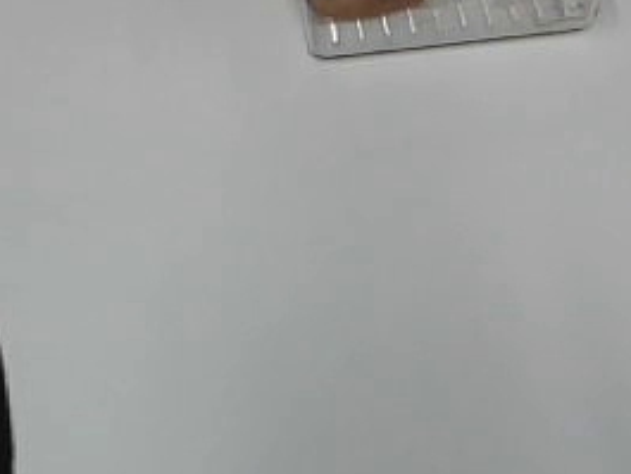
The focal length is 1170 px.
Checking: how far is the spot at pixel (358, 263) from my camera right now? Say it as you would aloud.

Forty-two centimetres

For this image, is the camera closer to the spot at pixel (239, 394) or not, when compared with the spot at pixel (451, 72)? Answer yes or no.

Yes

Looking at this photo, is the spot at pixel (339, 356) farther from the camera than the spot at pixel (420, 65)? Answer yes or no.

No

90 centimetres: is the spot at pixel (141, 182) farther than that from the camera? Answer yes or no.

No

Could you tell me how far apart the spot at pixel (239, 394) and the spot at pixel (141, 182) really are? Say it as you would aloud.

Nine centimetres

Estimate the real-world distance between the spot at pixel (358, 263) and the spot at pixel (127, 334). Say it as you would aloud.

Eight centimetres

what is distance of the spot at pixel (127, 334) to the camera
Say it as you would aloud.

Forty-one centimetres

